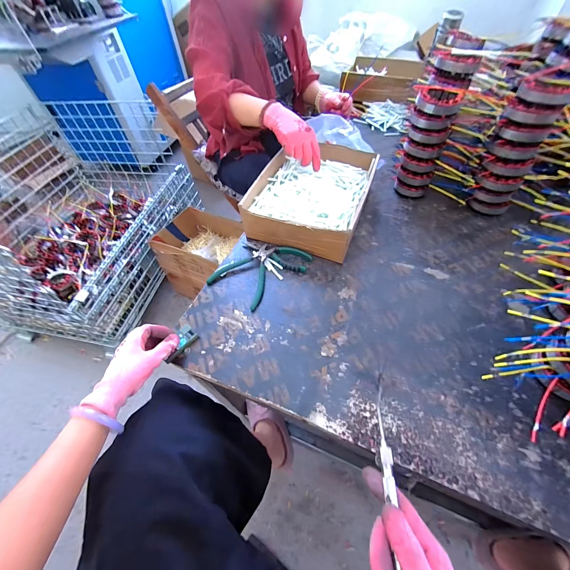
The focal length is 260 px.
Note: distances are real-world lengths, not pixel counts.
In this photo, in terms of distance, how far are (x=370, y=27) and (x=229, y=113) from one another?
1.015 metres

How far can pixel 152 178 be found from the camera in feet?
4.387

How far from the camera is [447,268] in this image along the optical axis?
54.8 cm

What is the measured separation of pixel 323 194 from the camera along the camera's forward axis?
0.592 m

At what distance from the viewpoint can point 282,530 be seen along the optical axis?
0.730m

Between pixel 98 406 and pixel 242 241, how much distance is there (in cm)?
39.6

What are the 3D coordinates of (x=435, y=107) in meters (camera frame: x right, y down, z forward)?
(0.302, -0.358, 0.531)

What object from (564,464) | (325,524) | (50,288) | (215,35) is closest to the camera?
(564,464)

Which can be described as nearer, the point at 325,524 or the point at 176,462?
the point at 176,462

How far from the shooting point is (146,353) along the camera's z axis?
397mm

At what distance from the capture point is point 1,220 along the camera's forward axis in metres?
1.069

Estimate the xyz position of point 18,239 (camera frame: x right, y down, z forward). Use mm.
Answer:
(-1151, -196, 1142)

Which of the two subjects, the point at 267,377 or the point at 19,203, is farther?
the point at 19,203

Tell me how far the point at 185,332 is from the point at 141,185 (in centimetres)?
118.1

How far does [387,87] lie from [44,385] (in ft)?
5.753

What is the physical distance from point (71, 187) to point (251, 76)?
43.98 inches

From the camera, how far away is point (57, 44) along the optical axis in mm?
1099

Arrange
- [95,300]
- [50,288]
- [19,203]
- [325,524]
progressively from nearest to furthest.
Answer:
[325,524] < [95,300] < [50,288] < [19,203]

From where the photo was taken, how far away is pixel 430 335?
1.517ft

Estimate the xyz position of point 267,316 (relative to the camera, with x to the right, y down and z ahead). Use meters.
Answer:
(-0.033, 0.059, 0.494)

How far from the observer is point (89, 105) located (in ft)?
3.431

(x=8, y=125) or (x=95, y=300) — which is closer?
(x=95, y=300)

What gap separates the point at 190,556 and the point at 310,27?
6.136ft
